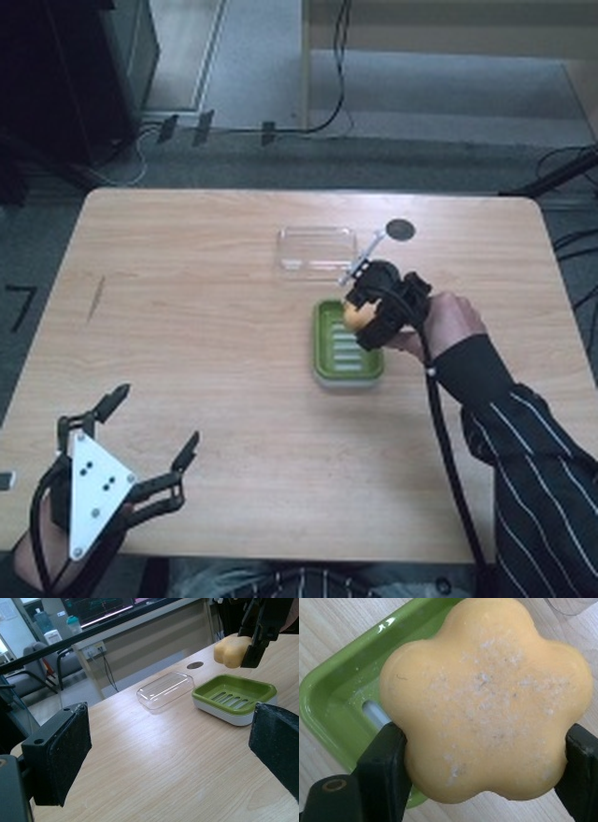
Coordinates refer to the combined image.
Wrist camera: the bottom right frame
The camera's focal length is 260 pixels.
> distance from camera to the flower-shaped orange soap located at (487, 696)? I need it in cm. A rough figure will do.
The estimated depth of the flower-shaped orange soap located at (487, 696) from the camera is 7 centimeters.
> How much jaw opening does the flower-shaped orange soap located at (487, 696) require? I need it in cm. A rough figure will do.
The width of the flower-shaped orange soap located at (487, 696) is 6 centimeters.
